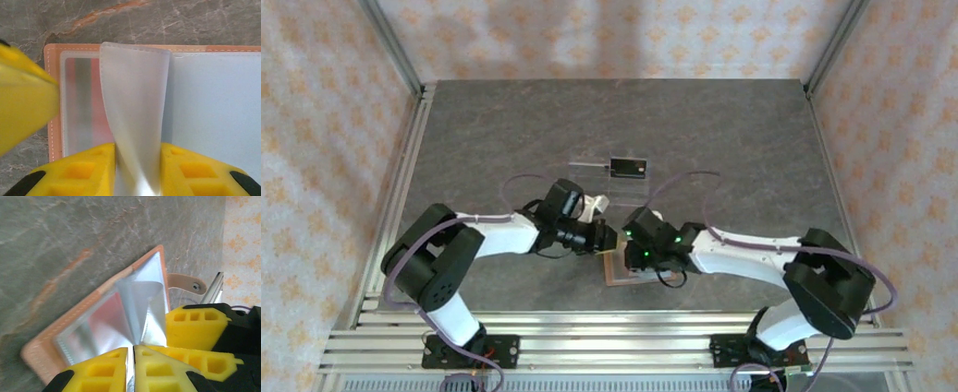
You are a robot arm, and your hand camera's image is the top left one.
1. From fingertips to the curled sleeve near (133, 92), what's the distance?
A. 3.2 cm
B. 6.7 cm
A. 3.2 cm
